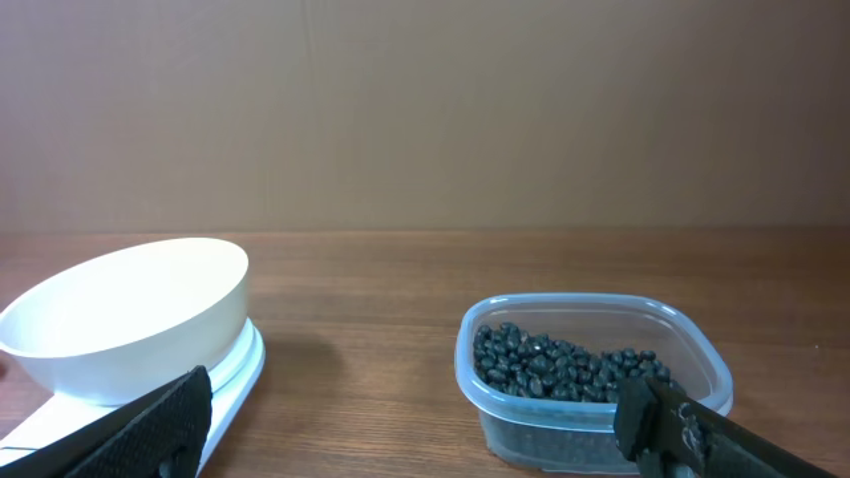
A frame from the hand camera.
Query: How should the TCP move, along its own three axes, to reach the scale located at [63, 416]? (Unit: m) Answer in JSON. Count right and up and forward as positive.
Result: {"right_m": -0.266, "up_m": -0.181, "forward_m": 0.159}
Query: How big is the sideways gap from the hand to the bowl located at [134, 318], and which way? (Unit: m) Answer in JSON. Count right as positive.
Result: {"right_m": -0.248}
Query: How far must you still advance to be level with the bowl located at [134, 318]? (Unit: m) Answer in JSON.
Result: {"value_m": 0.232}
